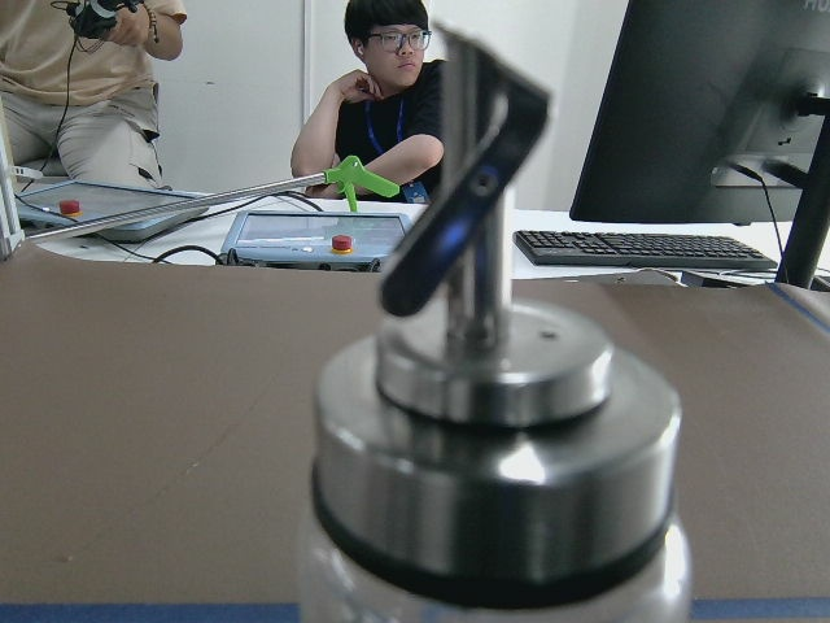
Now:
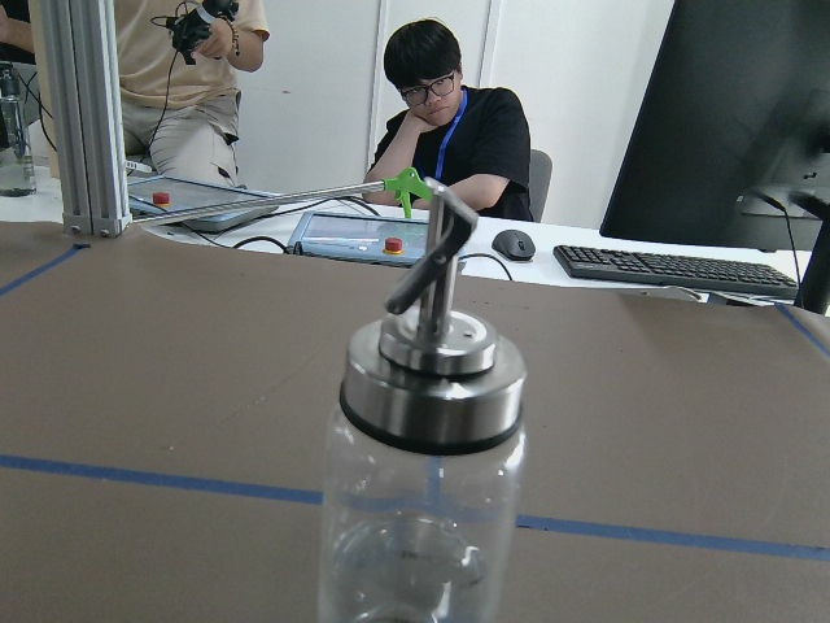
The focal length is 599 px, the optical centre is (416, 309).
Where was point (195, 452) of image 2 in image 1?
[103, 561]
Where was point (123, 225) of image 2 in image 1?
[13, 244]
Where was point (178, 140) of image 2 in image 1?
[90, 140]
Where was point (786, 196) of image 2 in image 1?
[760, 165]
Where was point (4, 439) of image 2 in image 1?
out of view
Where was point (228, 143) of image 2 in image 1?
[148, 140]
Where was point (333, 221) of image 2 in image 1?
[272, 220]
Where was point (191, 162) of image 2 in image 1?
[106, 164]
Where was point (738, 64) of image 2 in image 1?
[711, 21]
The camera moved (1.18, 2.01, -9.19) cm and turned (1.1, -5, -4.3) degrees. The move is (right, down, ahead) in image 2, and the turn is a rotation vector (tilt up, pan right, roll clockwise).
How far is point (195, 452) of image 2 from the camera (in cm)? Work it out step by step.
Same point in image 1: (103, 561)
Lens distortion: small
With the camera's turn undone = (103, 561) rotated by (-1.1, 5, 4.3) degrees = (147, 542)
Shift in y = 542 - 452 = 90 px
Pixels from centre = 542 - 309 = 233 px
Depth = (focal length × move down - pixels from centre × move ahead) / shift = (599 × 2.01 - 233 × (-9.19)) / 90 = (1203.99 - (-2141.27)) / 90 = 3345.26 / 90 = 37.2 cm
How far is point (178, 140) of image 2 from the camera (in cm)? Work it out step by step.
Same point in image 1: (90, 140)
Lens distortion: small
With the camera's turn undone = (90, 140) rotated by (-1.1, 5, 4.3) degrees = (169, 138)
Shift in x = 169 - 178 = -9 px, too small to triangulate
Estimated depth ≈ 156.2 cm
